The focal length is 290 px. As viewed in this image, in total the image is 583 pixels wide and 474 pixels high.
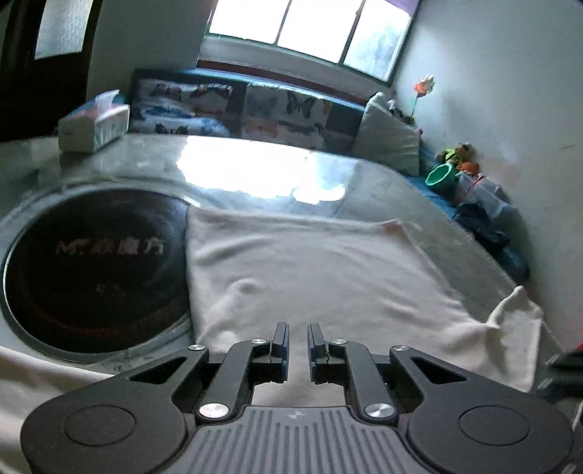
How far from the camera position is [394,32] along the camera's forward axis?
2412 mm

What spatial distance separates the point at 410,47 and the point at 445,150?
142.2 cm

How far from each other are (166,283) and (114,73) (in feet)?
6.447

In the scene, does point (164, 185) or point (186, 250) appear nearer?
point (186, 250)

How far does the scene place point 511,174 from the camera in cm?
160.7

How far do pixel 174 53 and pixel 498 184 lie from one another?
2.474 m

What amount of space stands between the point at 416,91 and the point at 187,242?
260.5cm

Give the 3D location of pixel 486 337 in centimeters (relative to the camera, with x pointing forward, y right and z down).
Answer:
(22.4, 19.7, 9.7)

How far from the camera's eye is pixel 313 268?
0.878ft

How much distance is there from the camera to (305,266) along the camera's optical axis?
0.267 metres

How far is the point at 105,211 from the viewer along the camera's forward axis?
265 mm

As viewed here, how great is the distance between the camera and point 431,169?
207.9 cm

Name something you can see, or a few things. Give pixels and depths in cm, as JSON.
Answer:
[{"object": "table", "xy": [391, 183], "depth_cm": 60.9}]

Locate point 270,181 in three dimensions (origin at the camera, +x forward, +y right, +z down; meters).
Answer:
(0.423, -0.032, -0.084)

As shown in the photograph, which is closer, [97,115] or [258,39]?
[97,115]

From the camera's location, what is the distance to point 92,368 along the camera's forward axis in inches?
5.32

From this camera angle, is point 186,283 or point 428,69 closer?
point 186,283

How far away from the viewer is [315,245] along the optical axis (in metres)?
0.301
